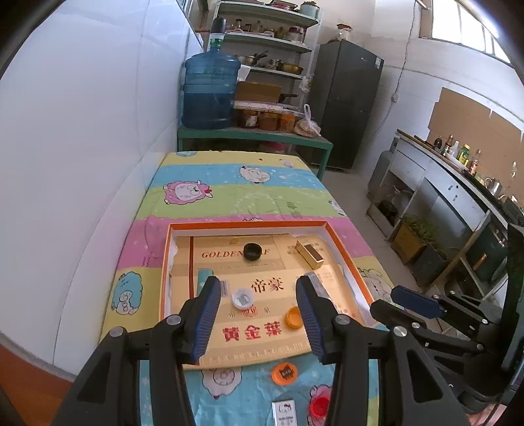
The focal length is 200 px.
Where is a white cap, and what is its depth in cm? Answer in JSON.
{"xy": [242, 298], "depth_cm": 26.2}
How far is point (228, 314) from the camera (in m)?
0.250
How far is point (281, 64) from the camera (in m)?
1.480
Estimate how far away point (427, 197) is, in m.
1.028
